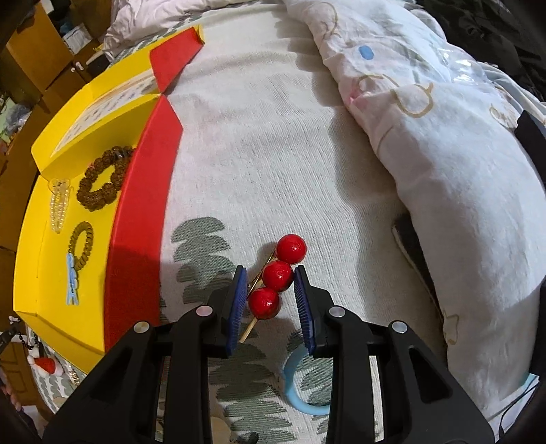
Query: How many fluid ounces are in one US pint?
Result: 16 US fluid ounces
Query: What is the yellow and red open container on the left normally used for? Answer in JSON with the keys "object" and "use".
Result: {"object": "yellow and red open box", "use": "holding and storing small items"}
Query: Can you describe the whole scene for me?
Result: A black gripper reaches in from the bottom of the view, over a pale cloth with a grey-green leaf pattern, around a thin stick with shiny red balls on it. On the left is a yellow and red box with a few bracelet-like or chain-like items inside. A bunched-up white fabric with faint prints lies along the right side, and other clutter shows around the edges.
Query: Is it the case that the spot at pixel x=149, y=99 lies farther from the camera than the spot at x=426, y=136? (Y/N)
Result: Y
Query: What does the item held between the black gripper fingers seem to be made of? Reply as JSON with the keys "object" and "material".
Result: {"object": "stick with round red beads", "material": "a thin wooden-looking stick with shiny red beads, probably plastic or glass"}
